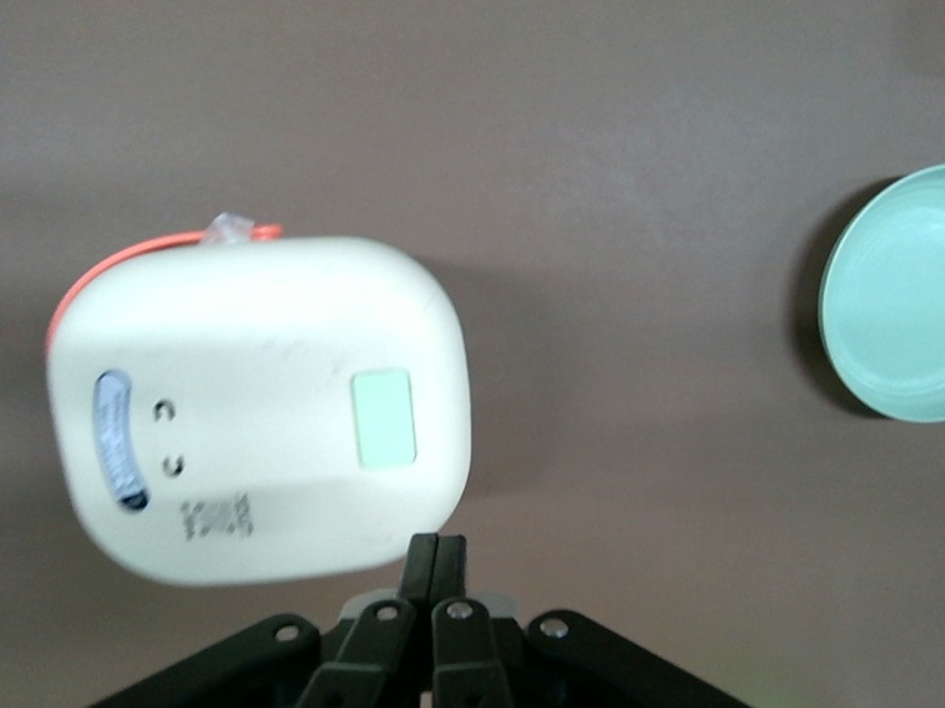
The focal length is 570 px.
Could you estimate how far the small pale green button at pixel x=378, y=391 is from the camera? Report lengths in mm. The depth is 250 mm.
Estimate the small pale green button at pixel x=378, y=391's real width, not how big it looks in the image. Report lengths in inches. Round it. Just about 1 in.
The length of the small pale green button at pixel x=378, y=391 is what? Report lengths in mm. Around 45 mm long.
